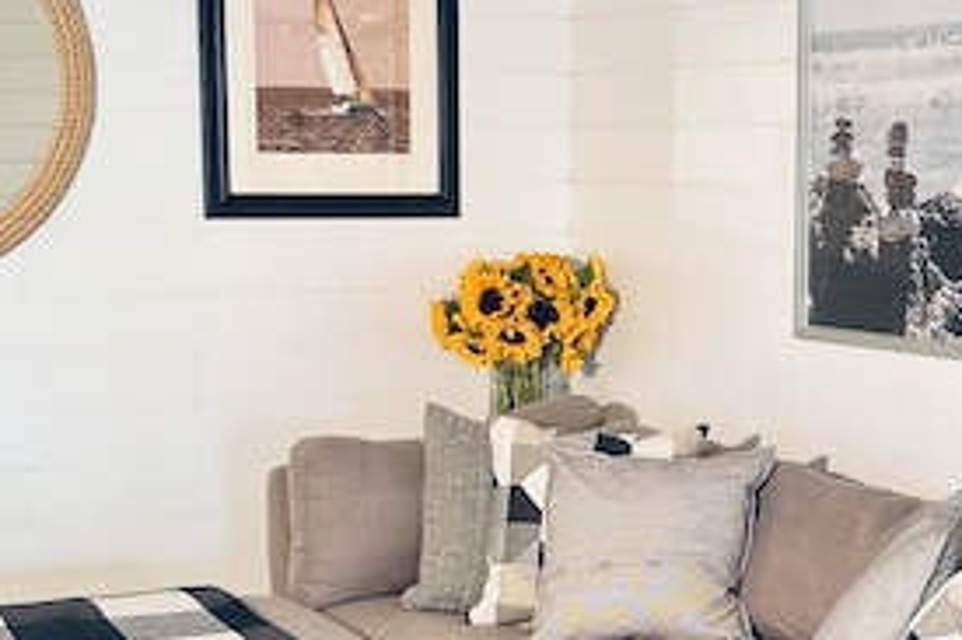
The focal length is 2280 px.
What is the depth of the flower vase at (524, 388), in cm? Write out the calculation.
Edge pixels: (489, 408), (570, 377)
Physical span ≈ 21.5 cm
Apparent span = √((570 − 489)² + (408 − 377)²) = 87 px
Distance = focal length × physical span ÷ apparent span = 2280 × 21.5 ÷ 87 = 563.4 cm
